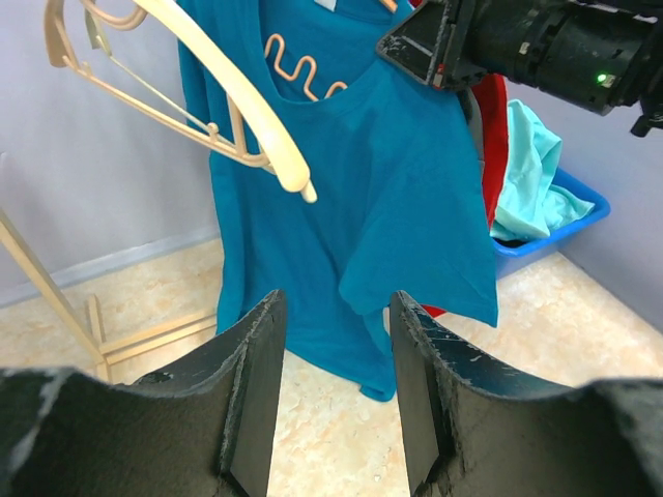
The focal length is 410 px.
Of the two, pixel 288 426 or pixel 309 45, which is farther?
pixel 288 426

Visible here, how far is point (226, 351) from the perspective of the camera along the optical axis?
0.296 feet

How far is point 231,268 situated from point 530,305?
55.7cm

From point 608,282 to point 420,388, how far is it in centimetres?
89.1

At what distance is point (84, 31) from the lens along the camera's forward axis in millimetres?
539

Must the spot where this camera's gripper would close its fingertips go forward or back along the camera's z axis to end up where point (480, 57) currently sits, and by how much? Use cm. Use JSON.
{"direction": "forward", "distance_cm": 15.1}

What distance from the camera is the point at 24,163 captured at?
606mm

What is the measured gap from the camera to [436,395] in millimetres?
80

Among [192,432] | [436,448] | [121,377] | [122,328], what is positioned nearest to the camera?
[192,432]

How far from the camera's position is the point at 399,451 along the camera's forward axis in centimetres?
57.5

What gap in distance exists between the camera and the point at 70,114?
0.595 meters

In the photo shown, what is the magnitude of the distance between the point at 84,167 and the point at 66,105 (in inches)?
4.16

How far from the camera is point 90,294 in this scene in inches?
28.71

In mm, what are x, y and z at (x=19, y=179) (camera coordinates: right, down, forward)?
(-491, -107, 618)

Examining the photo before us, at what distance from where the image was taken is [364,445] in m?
0.578

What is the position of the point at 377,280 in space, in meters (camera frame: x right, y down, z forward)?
(0.043, 0.032, 0.427)

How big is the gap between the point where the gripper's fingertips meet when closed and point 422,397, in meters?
0.061

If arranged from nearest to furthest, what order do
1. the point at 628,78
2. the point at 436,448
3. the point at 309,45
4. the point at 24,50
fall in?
the point at 436,448
the point at 628,78
the point at 309,45
the point at 24,50

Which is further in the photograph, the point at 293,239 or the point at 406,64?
the point at 293,239

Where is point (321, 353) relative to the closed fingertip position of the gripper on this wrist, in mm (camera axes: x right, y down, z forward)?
(-26, 152, 515)

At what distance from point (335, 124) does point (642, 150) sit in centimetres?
63.2

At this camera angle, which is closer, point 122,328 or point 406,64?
point 406,64

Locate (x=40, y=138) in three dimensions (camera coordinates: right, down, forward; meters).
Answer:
(-0.441, -0.165, 0.596)

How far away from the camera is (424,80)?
1.098ft

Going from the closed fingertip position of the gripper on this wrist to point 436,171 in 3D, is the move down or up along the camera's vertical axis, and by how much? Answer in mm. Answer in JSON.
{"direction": "up", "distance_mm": 90}

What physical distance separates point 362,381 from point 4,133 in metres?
0.638

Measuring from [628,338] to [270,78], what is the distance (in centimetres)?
75.5
